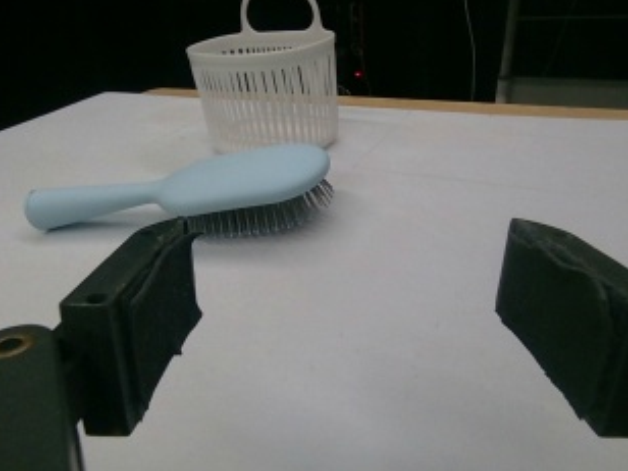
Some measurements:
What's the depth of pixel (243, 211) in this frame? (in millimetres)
The depth is 296 mm.
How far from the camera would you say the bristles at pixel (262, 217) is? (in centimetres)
About 29.4 cm from the camera.
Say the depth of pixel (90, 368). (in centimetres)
Looks like 6.8 cm.
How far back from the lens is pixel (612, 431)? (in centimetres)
Pixel (612, 431) sits about 7.2 cm away.
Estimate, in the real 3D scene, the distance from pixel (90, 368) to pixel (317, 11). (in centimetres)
Just about 37.4 cm.
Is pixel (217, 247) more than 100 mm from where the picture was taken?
yes
